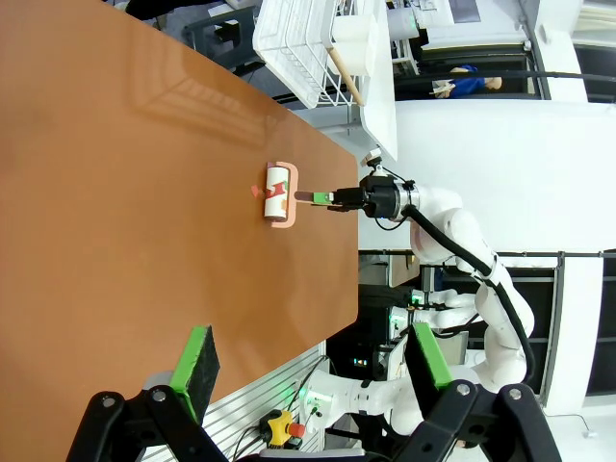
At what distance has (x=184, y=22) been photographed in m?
1.390

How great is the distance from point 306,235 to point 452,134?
1.558 metres

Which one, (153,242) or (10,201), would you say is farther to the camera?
(153,242)

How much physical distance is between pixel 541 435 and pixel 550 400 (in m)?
3.648

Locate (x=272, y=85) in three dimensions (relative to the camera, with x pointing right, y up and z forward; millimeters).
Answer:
(-205, 889, 1920)

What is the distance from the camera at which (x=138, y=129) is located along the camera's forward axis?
0.402 m

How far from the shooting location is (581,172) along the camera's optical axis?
1643mm

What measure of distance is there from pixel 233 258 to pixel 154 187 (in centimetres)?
19.7

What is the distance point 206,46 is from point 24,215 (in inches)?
60.79

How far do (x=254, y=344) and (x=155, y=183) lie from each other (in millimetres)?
346

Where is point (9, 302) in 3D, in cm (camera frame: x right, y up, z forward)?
(-29.4, -6.6, 24.8)

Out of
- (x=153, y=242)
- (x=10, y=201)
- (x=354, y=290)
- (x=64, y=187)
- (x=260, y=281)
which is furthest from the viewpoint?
(x=354, y=290)

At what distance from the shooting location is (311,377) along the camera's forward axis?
905 millimetres

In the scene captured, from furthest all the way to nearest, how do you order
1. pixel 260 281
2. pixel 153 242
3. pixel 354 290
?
pixel 354 290 > pixel 260 281 > pixel 153 242

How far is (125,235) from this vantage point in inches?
15.35

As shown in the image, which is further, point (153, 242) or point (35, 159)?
point (153, 242)

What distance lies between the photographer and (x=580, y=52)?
2498 mm

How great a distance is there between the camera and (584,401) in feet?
7.956

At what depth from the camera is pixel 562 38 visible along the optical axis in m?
2.404

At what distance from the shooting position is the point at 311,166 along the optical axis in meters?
0.841

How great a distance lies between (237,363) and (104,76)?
0.492m

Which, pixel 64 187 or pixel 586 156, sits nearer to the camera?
pixel 64 187

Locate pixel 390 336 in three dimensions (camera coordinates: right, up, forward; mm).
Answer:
(442, -537, 1785)
